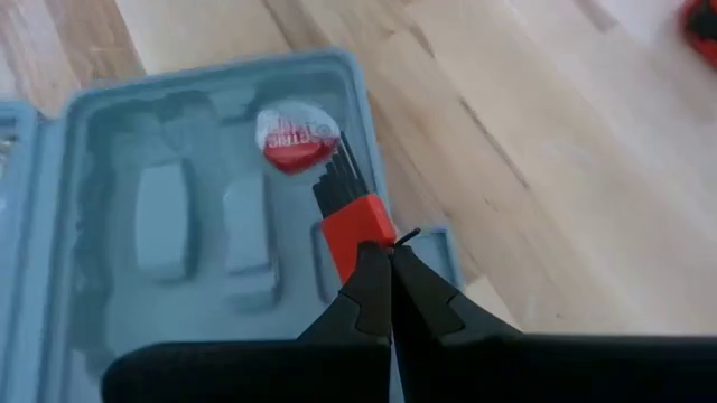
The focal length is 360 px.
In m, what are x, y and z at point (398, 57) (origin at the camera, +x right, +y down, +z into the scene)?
(0.020, -0.071, 0.177)

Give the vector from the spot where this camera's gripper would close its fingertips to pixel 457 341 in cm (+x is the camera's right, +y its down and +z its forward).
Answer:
(0.5, 0.3, -5.2)

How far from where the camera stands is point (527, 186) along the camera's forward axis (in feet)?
0.50

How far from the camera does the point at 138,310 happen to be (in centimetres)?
13.7

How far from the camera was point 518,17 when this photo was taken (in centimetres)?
18.3

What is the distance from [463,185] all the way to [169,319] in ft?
0.42

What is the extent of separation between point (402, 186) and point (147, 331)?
0.376ft

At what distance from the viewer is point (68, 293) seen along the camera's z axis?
0.450 ft

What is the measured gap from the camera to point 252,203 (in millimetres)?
146

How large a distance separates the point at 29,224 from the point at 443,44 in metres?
0.19

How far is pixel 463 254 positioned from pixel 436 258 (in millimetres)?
11

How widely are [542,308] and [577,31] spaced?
137mm

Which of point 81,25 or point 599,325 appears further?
point 81,25

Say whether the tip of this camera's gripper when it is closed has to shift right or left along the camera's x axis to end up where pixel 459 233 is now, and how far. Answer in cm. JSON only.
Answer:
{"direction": "right", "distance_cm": 3.1}

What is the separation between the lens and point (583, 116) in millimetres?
163

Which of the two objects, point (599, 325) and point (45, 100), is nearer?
point (599, 325)

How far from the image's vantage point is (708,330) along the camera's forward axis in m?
0.13

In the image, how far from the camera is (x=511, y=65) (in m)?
0.17

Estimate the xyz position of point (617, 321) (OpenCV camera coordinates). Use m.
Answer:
(0.098, 0.045, 0.135)

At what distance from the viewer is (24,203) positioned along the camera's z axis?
13.8 centimetres

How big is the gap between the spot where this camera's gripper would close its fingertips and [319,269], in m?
0.04

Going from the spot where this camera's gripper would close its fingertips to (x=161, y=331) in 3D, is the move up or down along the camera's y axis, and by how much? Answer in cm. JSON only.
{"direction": "down", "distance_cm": 3.0}

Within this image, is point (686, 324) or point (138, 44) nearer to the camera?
point (686, 324)

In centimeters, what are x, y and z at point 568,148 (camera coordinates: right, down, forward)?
(9.3, -2.4, 15.8)

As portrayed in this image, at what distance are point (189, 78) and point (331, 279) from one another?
0.10 m
